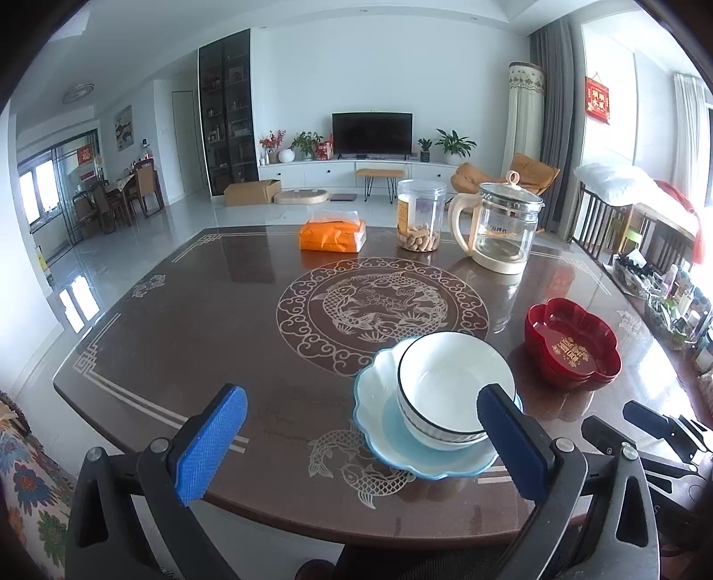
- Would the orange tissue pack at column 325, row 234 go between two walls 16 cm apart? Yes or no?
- Yes.
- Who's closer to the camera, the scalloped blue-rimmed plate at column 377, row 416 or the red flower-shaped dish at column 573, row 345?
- the scalloped blue-rimmed plate
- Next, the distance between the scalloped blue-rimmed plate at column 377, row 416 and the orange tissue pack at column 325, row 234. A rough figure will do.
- My estimate is 0.44 m.
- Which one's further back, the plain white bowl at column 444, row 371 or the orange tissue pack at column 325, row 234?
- The orange tissue pack is the farther one.
